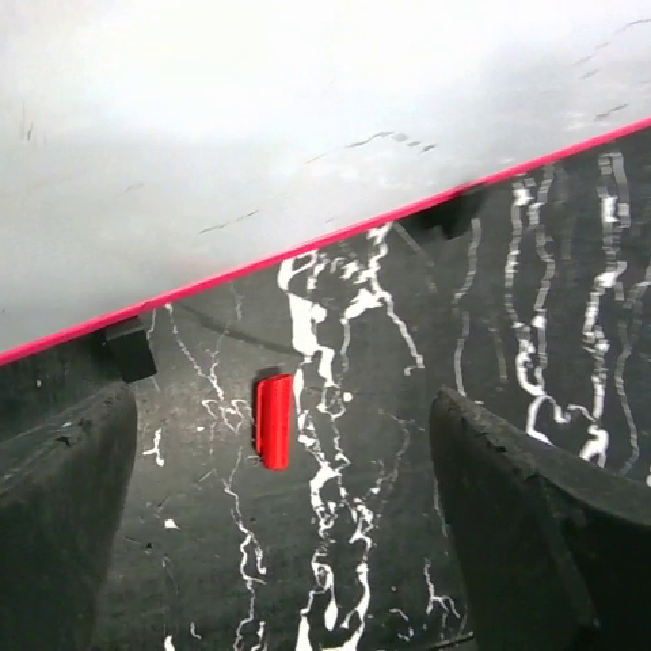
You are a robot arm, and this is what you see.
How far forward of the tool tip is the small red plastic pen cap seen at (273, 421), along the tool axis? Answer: 52 millimetres
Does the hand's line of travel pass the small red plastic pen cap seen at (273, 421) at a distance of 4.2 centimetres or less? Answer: No
